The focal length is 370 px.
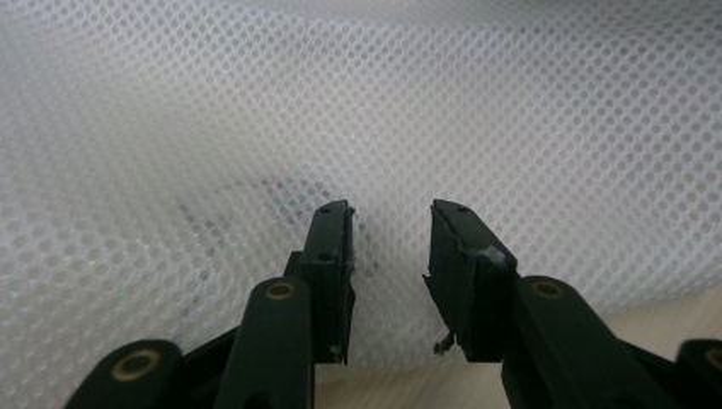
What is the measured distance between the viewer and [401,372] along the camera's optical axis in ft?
0.346

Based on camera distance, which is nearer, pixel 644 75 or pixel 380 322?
pixel 380 322

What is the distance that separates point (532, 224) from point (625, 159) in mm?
56

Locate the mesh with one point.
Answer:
(426, 103)

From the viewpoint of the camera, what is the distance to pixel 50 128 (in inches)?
5.29

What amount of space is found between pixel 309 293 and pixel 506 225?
8.0cm

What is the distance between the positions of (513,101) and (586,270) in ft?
0.242

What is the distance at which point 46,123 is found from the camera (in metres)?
0.135

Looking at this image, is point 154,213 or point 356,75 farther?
point 356,75

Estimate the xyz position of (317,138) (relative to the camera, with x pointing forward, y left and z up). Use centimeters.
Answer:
(14.7, 1.7, 2.6)

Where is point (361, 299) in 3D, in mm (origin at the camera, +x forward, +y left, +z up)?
(108, 0, -28)

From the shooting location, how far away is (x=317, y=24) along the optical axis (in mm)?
155

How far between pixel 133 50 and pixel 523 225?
0.165 meters

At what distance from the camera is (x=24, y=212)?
119mm

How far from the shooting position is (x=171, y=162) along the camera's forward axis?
0.138m

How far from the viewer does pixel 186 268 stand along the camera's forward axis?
123mm

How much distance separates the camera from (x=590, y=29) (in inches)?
6.06

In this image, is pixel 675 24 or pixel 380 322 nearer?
pixel 380 322
